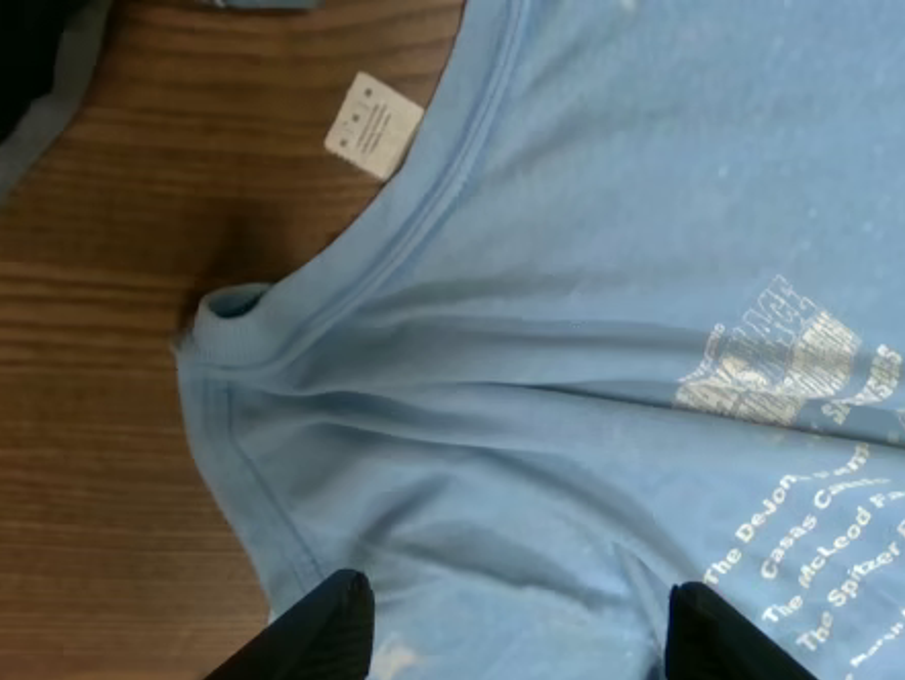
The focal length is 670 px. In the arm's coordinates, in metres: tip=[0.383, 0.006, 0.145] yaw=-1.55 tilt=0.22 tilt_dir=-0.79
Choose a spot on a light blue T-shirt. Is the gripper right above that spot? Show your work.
Light blue T-shirt: pixel (729, 330)
Spot straight below the gripper: (454, 336)
Offset right in the image ≈ 0.105 m
Offset up in the image ≈ -0.001 m
Image right, in the arm's axes = (cos(yaw), sin(yaw)) = (cos(-1.55), sin(-1.55)) = (0.021, -1.000)
Image up, in the arm's axes = (-sin(yaw), cos(yaw)) = (1.000, 0.021)
Move = offset right * image right + offset up * image up = 0.105 * (0.021, -1.000) + (-0.001) * (1.000, 0.021) = (0.001, -0.105) m
Target = tip + move = (0.383, 0.006) + (0.001, -0.105) = (0.384, -0.099) m
Length of the move = sqrt(0.001^2 + (-0.105)^2) = 0.105 m
Lined up (within 0.02 m)? 0.105 >= 0.02, so no
